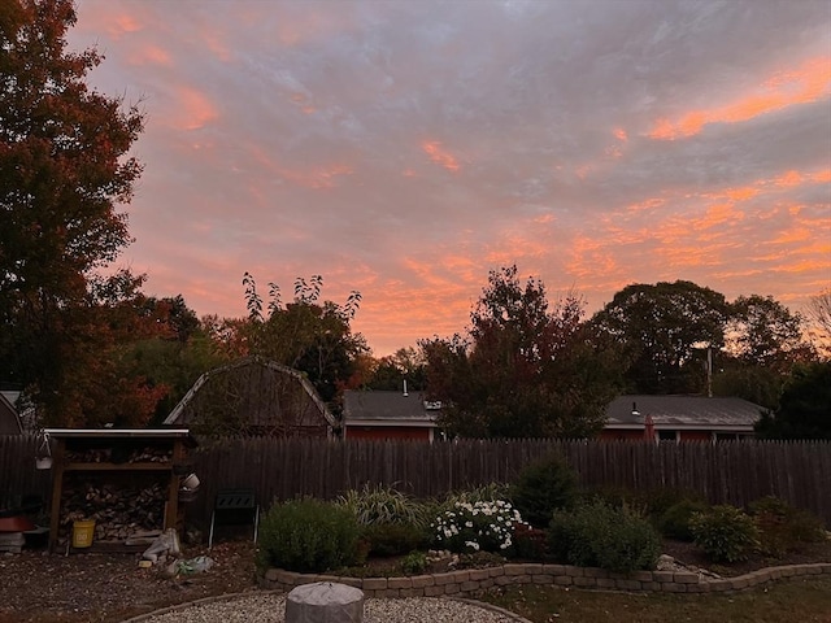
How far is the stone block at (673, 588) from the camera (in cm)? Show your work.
Edges: (662, 589), (687, 589)
Actual size ≈ 28.9 cm
Apparent size = 687 − 662 = 25 px
Focal length ≈ 630 px
Depth = focal length × actual size / apparent size = 630 × 28.9 / 25 = 728.3 cm
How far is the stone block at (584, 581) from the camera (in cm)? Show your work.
Edges: (572, 581), (594, 583)
Actual size ≈ 26.5 cm
Apparent size = √((594 − 572)² + (583 − 581)²) = 22 px
Depth = focal length × actual size / apparent size = 630 × 26.5 / 22 = 758.9 cm
